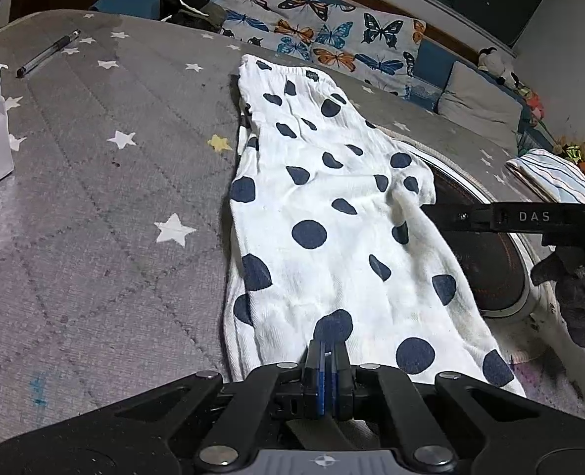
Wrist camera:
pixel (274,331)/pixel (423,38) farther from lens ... pixel (423,38)
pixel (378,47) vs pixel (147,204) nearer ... pixel (147,204)
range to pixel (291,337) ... 0.161 m
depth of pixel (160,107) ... 0.293 m
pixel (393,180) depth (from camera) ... 0.313 m
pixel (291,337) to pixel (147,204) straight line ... 0.118 m
